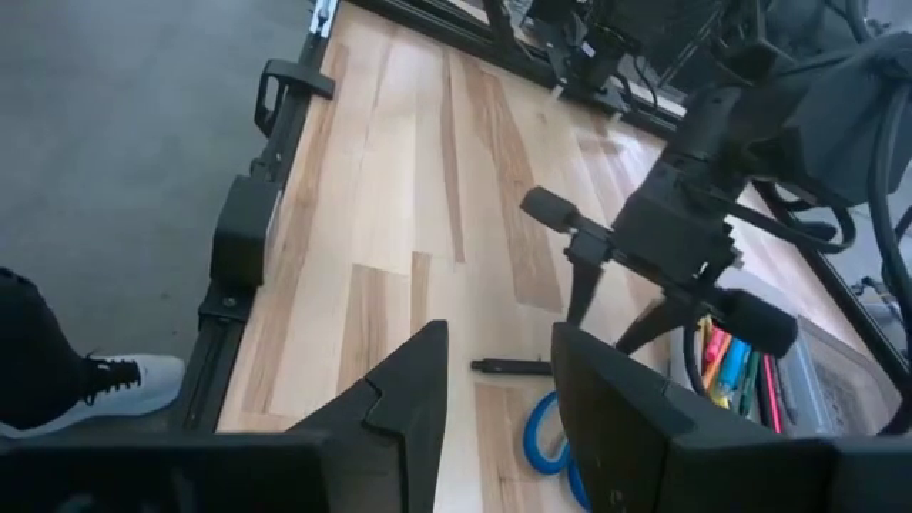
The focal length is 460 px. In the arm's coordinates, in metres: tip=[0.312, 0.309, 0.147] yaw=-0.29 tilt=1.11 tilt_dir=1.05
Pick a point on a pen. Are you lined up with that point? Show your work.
Pen: at (512, 366)
Spot straight below the gripper: (334, 496)
Gap right in the image ≈ 0.108 m
Gap up in the image ≈ 0.093 m
Image right, in the arm's axes = (cos(yaw), sin(yaw)) = (cos(-0.29), sin(-0.29)) = (0.958, -0.286)
Image up, in the arm's axes = (-sin(yaw), cos(yaw)) = (0.286, 0.958)
Move = gap right × image right + gap up × image up = 0.108 × (0.958, -0.286) + 0.093 × (0.286, 0.958) = (0.130, 0.058) m
New position = tip + move = (0.312, 0.309) + (0.130, 0.058) = (0.442, 0.367) m
Length of the move = √(0.130² + 0.058²) = 0.142 m
Lined up (within 0.02 m)? 0.142 ≥ 0.02, so no
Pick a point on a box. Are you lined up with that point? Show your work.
Box: at (798, 372)
Spot straight below the gripper: (334, 496)
Gap right in the image ≈ 0.397 m
Gap up in the image ≈ 0.135 m
Image right, in the arm's axes = (cos(yaw), sin(yaw)) = (cos(-0.29), sin(-0.29)) = (0.958, -0.286)
Image up, in the arm's axes = (-sin(yaw), cos(yaw)) = (0.286, 0.958)
Move = gap right × image right + gap up × image up = 0.397 × (0.958, -0.286) + 0.135 × (0.286, 0.958) = (0.419, 0.016) m
New position = tip + move = (0.312, 0.309) + (0.419, 0.016) = (0.731, 0.325) m
Length of the move = √(0.419² + 0.016²) = 0.419 m
Lined up (within 0.02 m)? 0.419 ≥ 0.02, so no
